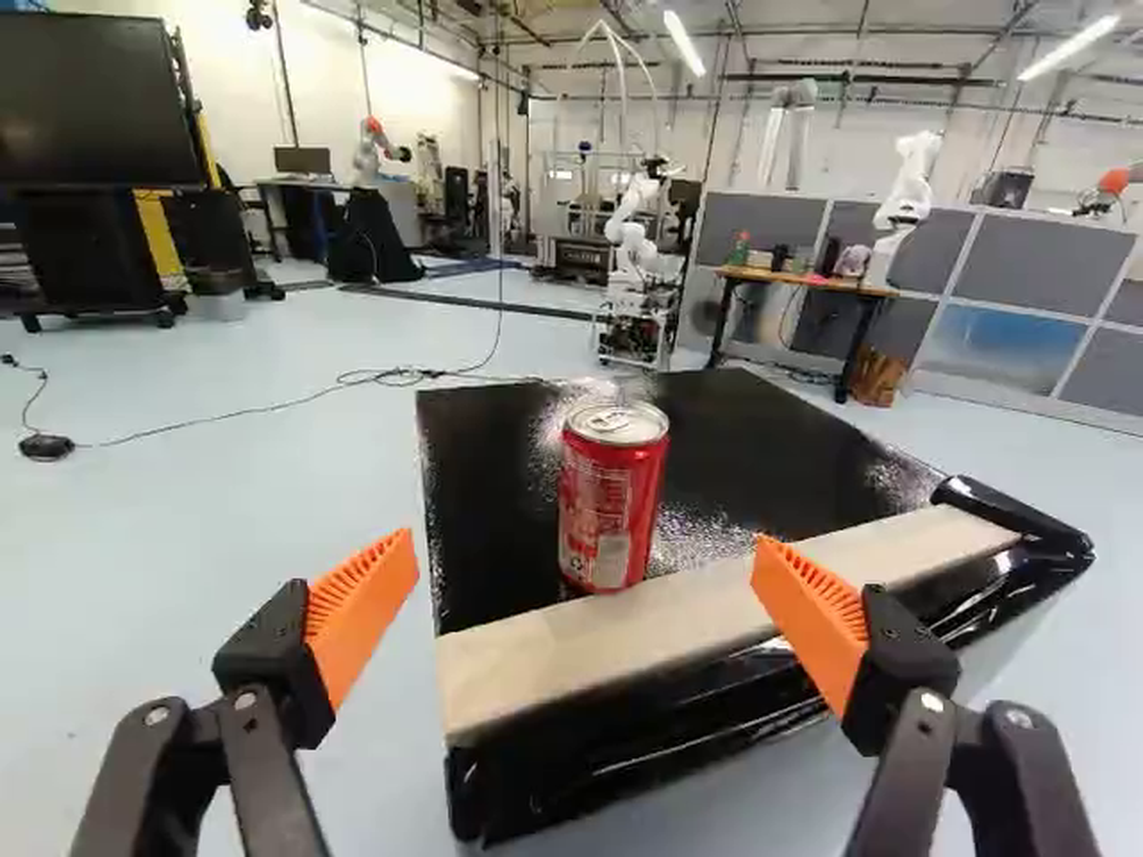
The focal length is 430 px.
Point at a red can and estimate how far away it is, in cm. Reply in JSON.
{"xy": [613, 463], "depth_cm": 20.9}
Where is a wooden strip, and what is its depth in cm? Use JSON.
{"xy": [513, 665], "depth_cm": 21.1}
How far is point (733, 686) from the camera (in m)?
0.22
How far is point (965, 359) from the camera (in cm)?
298.7
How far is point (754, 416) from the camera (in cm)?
50.1
